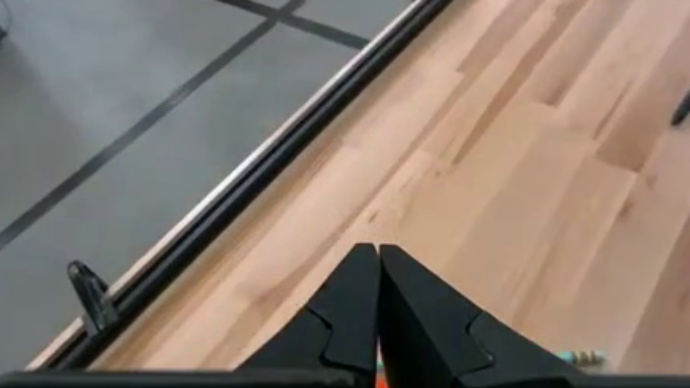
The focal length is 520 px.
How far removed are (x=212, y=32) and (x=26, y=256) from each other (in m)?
1.269

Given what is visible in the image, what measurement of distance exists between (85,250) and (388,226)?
1546 mm

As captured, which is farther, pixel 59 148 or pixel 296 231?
pixel 59 148

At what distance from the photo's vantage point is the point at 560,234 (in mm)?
416

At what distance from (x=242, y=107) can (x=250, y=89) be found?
10.5 centimetres

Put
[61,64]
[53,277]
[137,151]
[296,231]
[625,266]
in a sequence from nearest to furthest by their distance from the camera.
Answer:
1. [625,266]
2. [296,231]
3. [53,277]
4. [137,151]
5. [61,64]

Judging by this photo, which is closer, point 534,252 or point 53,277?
point 534,252

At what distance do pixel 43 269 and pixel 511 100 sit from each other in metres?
1.666

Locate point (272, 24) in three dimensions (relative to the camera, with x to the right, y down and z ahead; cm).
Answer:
(-33.3, -77.9, 234.2)

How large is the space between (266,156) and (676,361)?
1.219ft

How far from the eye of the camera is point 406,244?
1.424ft

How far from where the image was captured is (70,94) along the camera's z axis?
2.284 m

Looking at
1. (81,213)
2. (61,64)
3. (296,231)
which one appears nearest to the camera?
(296,231)

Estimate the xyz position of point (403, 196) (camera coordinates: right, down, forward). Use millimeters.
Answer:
(52, 2, 464)

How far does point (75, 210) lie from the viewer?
181.7 centimetres

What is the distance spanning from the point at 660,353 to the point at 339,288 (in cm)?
35.2

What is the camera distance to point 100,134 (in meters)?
2.070

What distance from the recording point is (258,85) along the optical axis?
2.080 metres

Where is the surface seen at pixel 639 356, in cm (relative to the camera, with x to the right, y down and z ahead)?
(19.8, 10.9, 34.9)

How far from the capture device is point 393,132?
20.34 inches

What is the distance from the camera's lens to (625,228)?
41.0 centimetres

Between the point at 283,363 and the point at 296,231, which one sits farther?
the point at 296,231

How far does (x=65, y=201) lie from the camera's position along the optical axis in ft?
6.106
